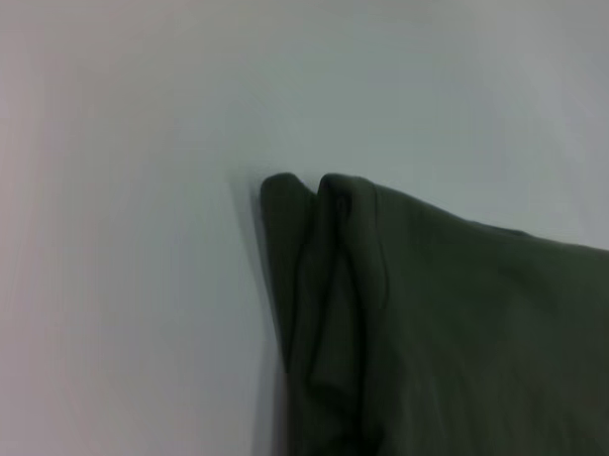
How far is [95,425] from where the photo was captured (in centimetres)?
17.4

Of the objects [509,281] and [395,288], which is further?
[509,281]

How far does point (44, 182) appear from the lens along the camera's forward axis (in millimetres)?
203

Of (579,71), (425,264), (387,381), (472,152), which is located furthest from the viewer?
(579,71)

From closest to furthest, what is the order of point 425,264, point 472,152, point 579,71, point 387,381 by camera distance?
1. point 387,381
2. point 425,264
3. point 472,152
4. point 579,71

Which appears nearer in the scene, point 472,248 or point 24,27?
point 24,27

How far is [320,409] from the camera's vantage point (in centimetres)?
21.8

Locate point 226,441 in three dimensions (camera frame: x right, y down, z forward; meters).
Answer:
(-0.025, 0.068, 0.196)

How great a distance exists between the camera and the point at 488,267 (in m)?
0.31

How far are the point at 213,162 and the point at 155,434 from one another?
0.11m

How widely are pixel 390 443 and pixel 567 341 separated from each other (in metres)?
0.15

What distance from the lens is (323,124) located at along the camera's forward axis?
12.35 inches

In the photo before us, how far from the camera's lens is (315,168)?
0.29m

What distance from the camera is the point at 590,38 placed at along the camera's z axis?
0.75 metres

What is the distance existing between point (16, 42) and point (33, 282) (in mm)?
95

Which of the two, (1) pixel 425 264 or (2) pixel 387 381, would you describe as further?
(1) pixel 425 264

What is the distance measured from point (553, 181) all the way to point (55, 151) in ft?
1.21

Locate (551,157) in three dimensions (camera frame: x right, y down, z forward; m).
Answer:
(0.191, -0.054, 0.483)

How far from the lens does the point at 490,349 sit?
0.27 meters

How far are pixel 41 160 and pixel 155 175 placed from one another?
0.04 meters

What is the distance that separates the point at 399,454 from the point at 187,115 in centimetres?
15.6

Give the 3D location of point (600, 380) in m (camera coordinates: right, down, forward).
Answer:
(0.153, 0.079, 0.322)

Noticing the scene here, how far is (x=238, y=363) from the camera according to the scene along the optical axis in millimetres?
213
